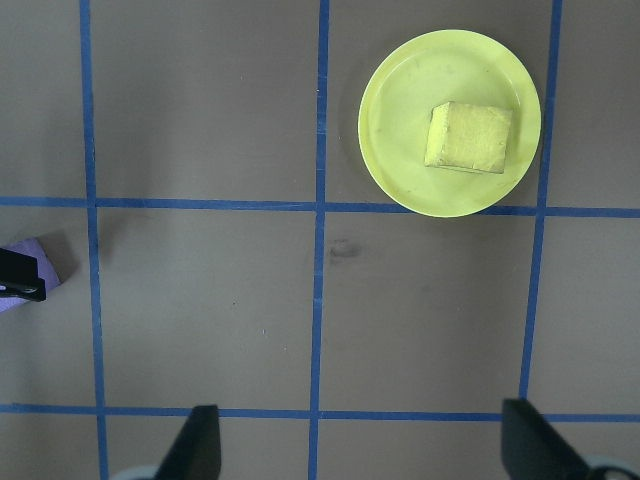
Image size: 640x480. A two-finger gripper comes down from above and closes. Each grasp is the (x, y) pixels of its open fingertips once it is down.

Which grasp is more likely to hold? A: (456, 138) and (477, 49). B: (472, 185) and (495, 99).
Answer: B

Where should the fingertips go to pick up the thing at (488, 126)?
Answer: [[464, 178], [475, 102]]

